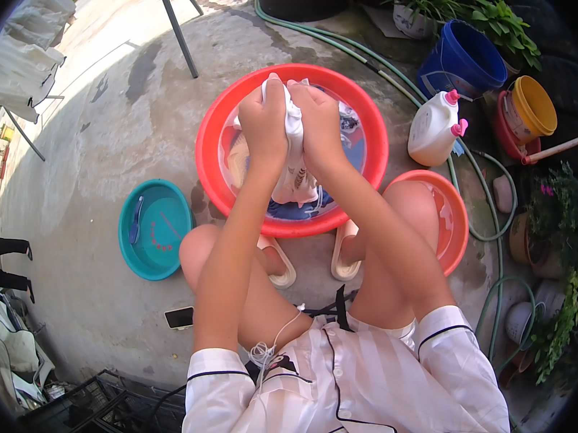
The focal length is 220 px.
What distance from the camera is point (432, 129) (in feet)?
1.92

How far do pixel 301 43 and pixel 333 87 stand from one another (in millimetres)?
452

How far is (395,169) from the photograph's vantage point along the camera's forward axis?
29.77 inches

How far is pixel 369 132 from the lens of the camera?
2.081 feet

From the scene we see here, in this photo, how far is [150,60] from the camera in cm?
93.6

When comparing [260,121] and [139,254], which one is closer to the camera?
[260,121]

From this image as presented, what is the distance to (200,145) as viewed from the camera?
63.3 centimetres

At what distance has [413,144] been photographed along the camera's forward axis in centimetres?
71.2

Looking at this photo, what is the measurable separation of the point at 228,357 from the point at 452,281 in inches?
33.30

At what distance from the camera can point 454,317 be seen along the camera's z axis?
191 mm

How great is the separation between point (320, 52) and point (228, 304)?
3.507 feet

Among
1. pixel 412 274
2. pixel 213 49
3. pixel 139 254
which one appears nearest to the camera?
pixel 412 274

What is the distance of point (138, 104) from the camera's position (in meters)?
0.89

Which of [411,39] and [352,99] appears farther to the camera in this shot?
[411,39]

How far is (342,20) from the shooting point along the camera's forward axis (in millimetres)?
829

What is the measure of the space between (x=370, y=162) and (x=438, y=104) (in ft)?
1.18

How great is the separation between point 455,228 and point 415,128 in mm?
400

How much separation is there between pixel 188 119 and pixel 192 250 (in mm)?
820

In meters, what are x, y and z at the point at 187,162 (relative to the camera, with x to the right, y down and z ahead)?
(-0.415, -0.220, 0.822)

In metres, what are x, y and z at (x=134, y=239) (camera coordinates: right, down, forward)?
(-0.607, 0.091, 0.718)

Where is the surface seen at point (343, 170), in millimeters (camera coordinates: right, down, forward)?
(58, -49, 229)

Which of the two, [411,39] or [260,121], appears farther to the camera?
[411,39]

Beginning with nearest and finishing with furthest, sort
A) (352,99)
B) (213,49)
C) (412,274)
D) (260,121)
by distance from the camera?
(260,121) < (412,274) < (352,99) < (213,49)
